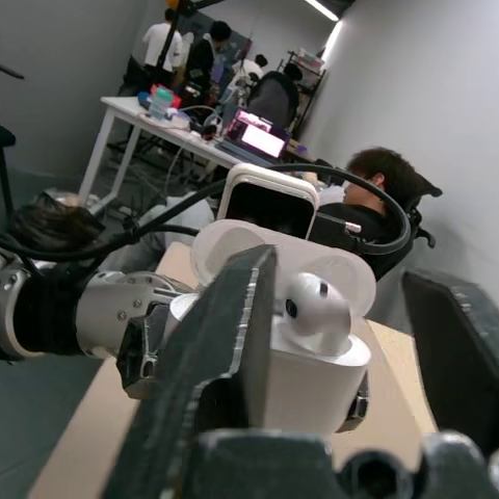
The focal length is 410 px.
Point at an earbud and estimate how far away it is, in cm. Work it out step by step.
Pixel: (318, 316)
Endpoints: (317, 277), (317, 352)
Size in the image = 352 - 277 = 75 px
Physical size ≈ 2.3 cm
Depth = focal length × physical size / size in the image = 410 × 2.3 / 75 = 12.6 cm
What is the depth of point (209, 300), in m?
0.07
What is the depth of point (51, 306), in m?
0.28
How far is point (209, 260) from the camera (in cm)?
13.5
